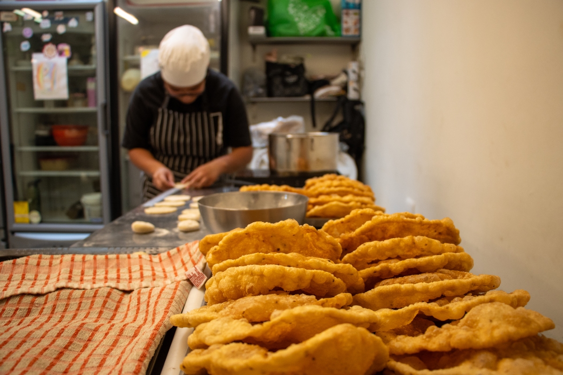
Input: I'm trying to tell which is farther from the camera, the stainless steel pot at (250, 209) or the red plastic bowl at (70, 134). Answer in a sentence.
Output: Between the stainless steel pot at (250, 209) and the red plastic bowl at (70, 134), the greater distance from the camera belongs to the red plastic bowl.
Input: In this image, which is closer: the white chef hat at (184, 56) or point (330, 283)? Answer in a sentence.
Output: Between the white chef hat at (184, 56) and point (330, 283), the one that comes first in depth is point (330, 283).
Input: What's the length of the vector from the stainless steel pot at (250, 209) to the red plastic bowl at (70, 134)? Answer in a sentence.
Output: The real-world distance between the stainless steel pot at (250, 209) and the red plastic bowl at (70, 134) is approximately 2.22 m.
Input: What depth would a depth sensor at the camera report for the person making dough at (186, 117)? Answer in a sentence.
Output: From the lens, the person making dough at (186, 117) is about 2.13 m away.
